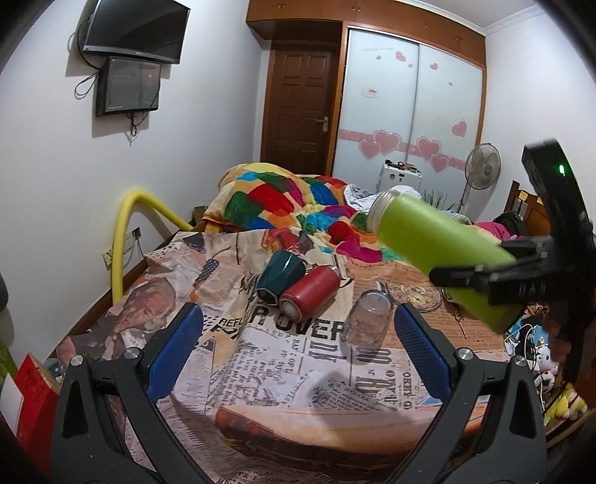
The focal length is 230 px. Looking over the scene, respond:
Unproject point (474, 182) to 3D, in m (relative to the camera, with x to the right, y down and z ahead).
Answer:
(1.476, -0.484, 1.459)

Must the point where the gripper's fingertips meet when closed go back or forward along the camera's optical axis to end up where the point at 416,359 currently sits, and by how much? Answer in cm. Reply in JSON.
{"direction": "back", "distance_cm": 4.7}

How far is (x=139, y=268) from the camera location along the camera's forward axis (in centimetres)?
115.6

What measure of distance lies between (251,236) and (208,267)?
16.6 cm

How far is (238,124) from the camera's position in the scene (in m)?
2.192

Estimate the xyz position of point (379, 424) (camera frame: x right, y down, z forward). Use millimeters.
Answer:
(106, 241, 211)

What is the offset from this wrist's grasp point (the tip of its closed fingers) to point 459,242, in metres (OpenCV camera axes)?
(0.132, -0.033, 0.024)

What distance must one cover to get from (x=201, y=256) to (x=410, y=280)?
642 millimetres

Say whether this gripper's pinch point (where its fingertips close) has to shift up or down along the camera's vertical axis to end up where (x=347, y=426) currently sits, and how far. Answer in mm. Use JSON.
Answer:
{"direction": "down", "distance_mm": 201}

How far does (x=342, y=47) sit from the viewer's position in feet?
5.073

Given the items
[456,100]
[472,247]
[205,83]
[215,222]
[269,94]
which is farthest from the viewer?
[269,94]

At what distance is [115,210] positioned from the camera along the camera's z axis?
90.6 cm

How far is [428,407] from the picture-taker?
0.222 m

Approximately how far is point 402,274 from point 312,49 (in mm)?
2846

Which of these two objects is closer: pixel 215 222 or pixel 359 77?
pixel 215 222

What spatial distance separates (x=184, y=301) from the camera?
445 mm

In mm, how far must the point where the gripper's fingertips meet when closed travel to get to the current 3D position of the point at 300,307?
217

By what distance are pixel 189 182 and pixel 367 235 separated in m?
1.390

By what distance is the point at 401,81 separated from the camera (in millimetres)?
1625

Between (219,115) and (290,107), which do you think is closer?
(219,115)

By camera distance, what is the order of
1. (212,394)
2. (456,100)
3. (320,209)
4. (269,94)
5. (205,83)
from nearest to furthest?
(212,394)
(320,209)
(205,83)
(456,100)
(269,94)

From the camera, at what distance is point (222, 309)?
50.6cm

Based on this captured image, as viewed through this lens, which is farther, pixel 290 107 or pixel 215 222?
pixel 290 107

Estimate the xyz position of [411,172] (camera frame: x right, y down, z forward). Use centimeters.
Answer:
(96.6, -58.0, 173.2)

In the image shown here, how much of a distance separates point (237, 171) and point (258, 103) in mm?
2078

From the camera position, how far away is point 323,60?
83.46 inches

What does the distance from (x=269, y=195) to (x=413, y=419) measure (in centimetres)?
78.5
